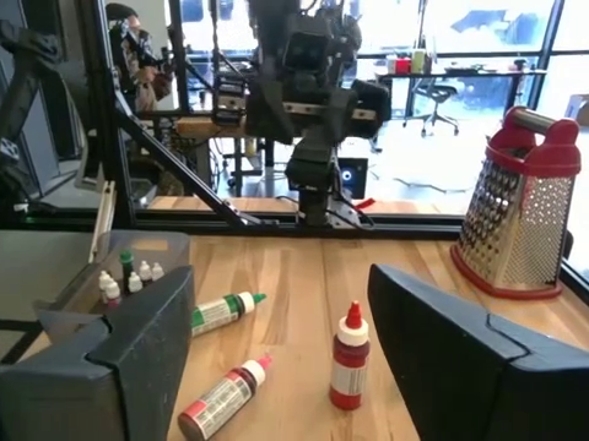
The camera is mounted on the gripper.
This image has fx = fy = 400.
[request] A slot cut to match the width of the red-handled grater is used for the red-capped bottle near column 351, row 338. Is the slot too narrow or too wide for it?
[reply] too wide
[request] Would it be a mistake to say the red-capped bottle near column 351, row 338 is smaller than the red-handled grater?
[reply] no
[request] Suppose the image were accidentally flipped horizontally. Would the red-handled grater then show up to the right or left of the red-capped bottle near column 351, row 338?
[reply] left
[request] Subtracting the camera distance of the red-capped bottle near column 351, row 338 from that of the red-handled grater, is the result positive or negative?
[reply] positive
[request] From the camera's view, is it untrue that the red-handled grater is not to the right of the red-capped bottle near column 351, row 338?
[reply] yes
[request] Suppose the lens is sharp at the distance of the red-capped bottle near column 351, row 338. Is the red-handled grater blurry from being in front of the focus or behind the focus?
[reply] behind the focus
